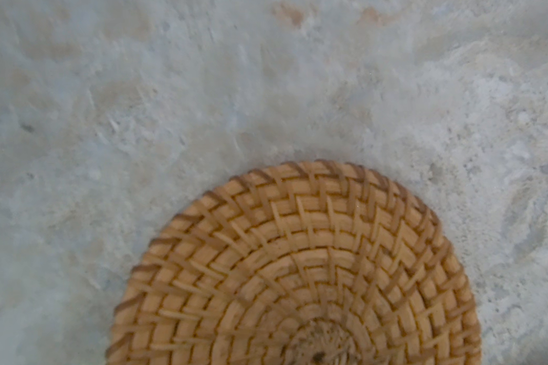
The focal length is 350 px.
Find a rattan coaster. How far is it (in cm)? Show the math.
Location: (246, 283)
Opposite edges: (111, 332), (480, 332)
Size in pixels = 480 − 111 = 369 px
Real size ≈ 10.2 cm
Depth = focal length × real size / size in pixels = 350 × 10.2 / 369 = 9.7 cm
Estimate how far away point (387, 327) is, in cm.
10.0
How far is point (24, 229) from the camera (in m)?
0.088
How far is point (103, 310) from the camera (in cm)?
9.1
